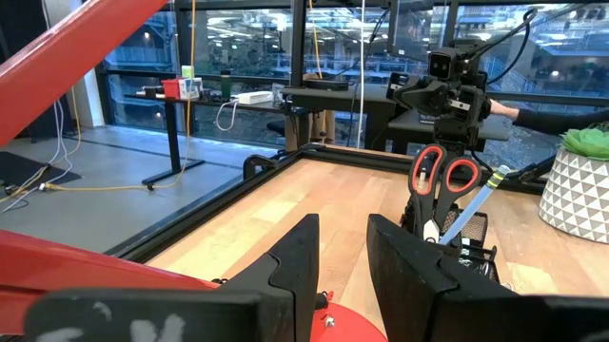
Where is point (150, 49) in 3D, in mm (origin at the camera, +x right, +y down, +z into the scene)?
(-2046, -1627, 3997)

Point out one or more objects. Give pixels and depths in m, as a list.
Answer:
- scissors [447, 176]: 0.348 m
- light-blue pen [473, 205]: 0.248 m

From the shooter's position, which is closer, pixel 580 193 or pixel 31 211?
pixel 580 193

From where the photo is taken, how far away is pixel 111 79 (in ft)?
14.392

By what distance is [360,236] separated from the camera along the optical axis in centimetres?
46.1

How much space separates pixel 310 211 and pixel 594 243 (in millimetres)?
445

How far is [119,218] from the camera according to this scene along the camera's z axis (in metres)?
2.122

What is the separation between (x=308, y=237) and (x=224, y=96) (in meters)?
2.429

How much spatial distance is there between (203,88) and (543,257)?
2429mm

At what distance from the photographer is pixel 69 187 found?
2.547m

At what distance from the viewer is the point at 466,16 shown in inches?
123.84

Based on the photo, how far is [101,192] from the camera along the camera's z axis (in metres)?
2.507

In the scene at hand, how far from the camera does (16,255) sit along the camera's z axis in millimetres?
72

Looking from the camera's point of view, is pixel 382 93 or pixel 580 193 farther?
pixel 382 93

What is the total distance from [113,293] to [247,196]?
54.7 centimetres

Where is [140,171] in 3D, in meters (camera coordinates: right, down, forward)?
(-1.623, -0.025, 2.980)

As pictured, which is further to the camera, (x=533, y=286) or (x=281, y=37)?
(x=281, y=37)

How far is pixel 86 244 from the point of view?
1808mm
